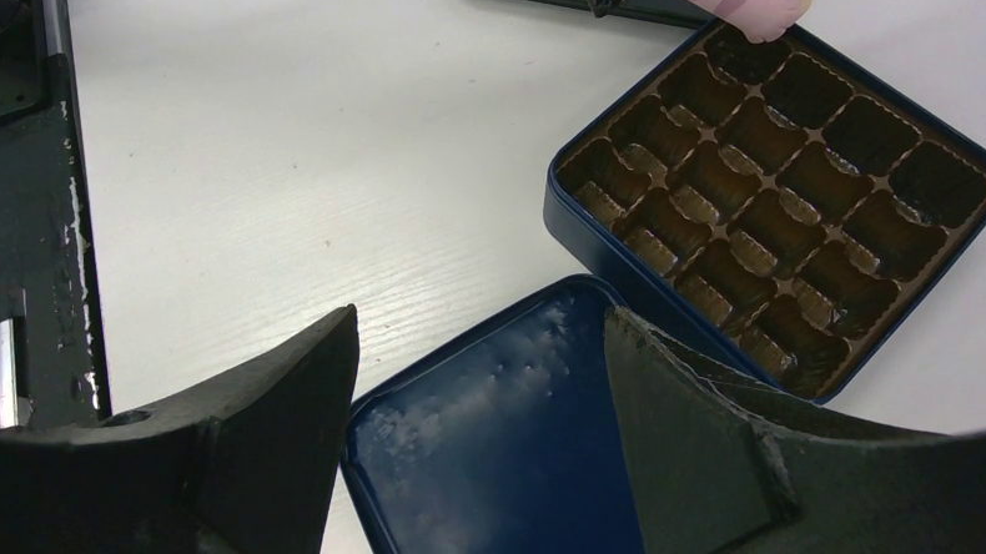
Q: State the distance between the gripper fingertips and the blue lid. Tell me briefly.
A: Estimated at 17.8 cm.
